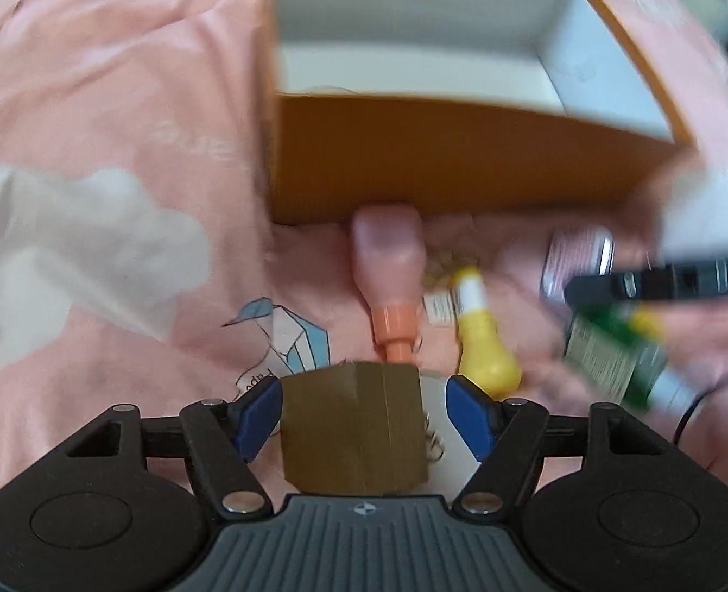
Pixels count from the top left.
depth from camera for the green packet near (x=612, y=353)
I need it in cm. ~22.7 centimetres.
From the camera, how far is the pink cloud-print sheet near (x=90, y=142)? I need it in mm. ~161 millimetres.
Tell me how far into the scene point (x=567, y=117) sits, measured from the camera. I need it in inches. ~6.8 inches.
